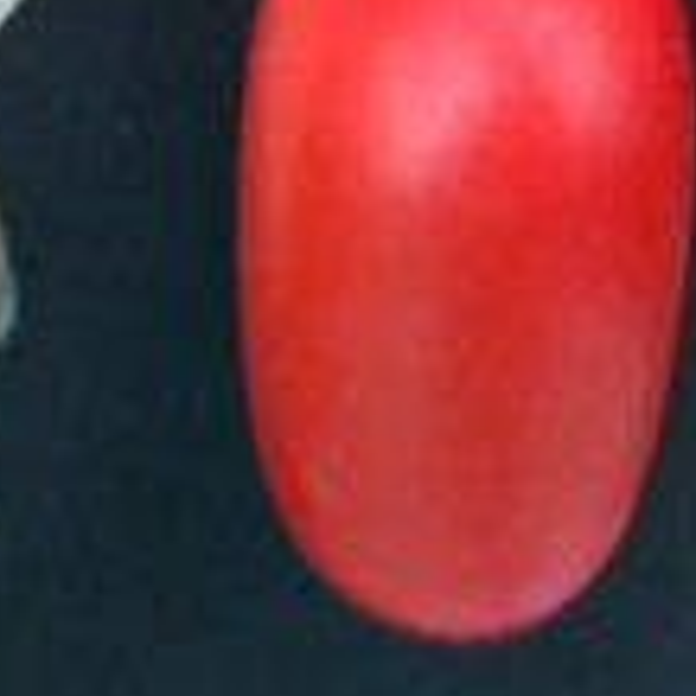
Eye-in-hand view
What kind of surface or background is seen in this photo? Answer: It is a plain, very dark, bluish-black surface.
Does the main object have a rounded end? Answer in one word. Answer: Yes
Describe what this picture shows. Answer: A smooth, shiny red object with a rounded lower end is seen against a dark background, with a bit of something pale at the left edge.
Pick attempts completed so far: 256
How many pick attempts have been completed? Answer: 256 pick attempts
Which has the lower depth value, the sausage at <462, 264> or the spot at <124, 322>? Answer: The sausage at <462, 264>.
